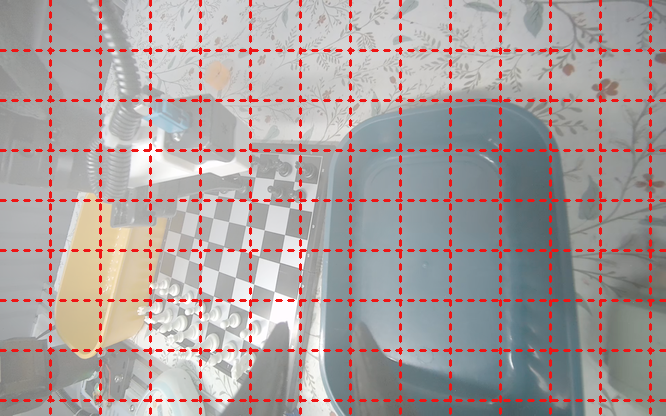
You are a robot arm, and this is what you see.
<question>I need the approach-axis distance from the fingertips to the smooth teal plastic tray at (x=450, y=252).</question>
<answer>116 millimetres</answer>
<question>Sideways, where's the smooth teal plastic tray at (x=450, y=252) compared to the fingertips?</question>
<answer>right: 126 millimetres</answer>
